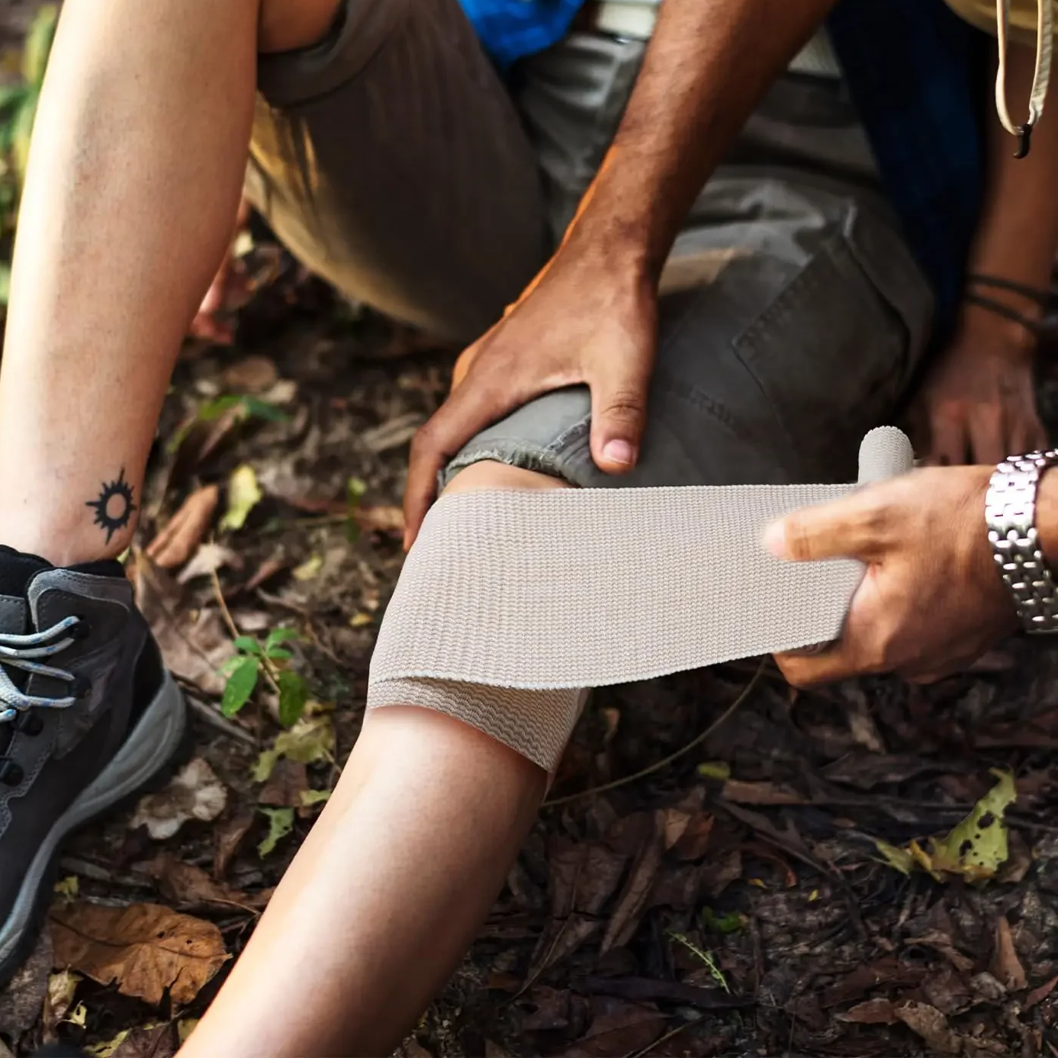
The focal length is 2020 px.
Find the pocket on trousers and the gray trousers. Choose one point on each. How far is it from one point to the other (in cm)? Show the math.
Pocket on trousers: at (840, 344), depth ≈ 119.6 cm
Gray trousers: at (521, 171), depth ≈ 131.4 cm
Offset across the image ≈ 21.9 cm
Depth offset = 131.4 - 119.6 = 11.8 cm
Straight-line distance = sqrt(offset across the image^2 + depth offset^2) = sqrt(21.9^2 + 11.8^2) = 24.9 cm
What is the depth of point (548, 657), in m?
0.993
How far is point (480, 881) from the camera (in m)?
0.989
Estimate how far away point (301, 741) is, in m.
1.268
